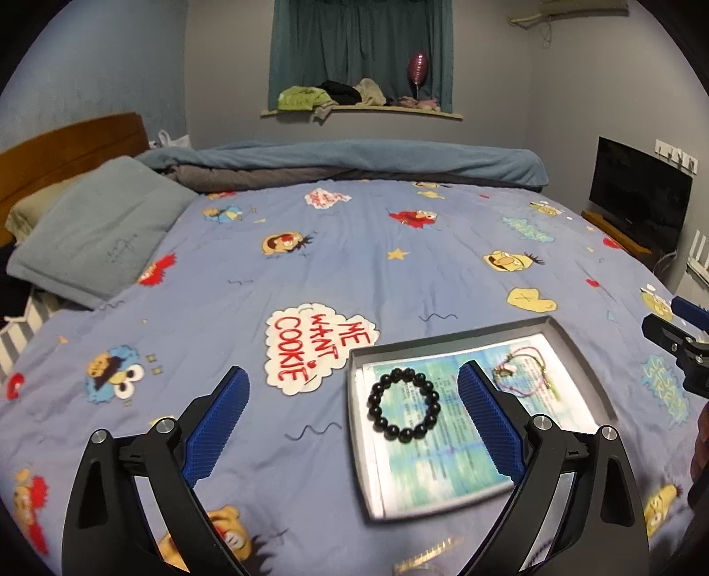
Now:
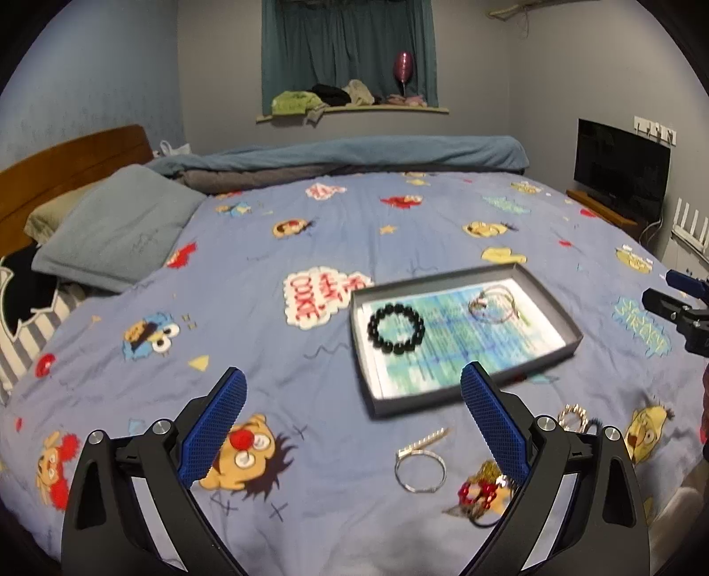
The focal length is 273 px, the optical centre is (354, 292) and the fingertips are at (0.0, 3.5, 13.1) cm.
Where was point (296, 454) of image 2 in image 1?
[274, 563]
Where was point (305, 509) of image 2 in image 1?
out of view
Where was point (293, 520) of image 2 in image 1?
out of view
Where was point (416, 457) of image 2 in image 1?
[416, 571]
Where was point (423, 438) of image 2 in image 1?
[426, 550]
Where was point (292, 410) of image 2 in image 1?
[270, 505]
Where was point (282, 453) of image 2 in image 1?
[258, 560]
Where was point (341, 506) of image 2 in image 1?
out of view
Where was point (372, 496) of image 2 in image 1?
out of view
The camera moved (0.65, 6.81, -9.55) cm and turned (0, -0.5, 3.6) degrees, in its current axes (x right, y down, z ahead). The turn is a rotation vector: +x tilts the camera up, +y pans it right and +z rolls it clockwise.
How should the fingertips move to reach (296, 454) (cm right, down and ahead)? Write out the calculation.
Match in image 1: (274, 563)
Lens distortion: too large to triangulate
Depth by eye ≈ 23.0 cm
Right of the camera ≈ -5.7 cm
Down from the camera ≈ 15.9 cm
Offset = (right, down, depth) - fingertips = (-5.7, 15.9, 23.0) - (0.0, 3.5, 13.1) = (-5.7, 12.4, 9.9) cm
Between the fingers? no
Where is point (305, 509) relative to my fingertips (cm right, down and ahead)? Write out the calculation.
Match in image 1: out of view, so can't triangulate
Depth by eye ≈ 18.1 cm
Right of the camera ≈ -4.3 cm
Down from the camera ≈ 19.0 cm
Offset = (right, down, depth) - fingertips = (-4.3, 19.0, 18.1) - (0.0, 3.5, 13.1) = (-4.3, 15.5, 5.0) cm
Between the fingers? no
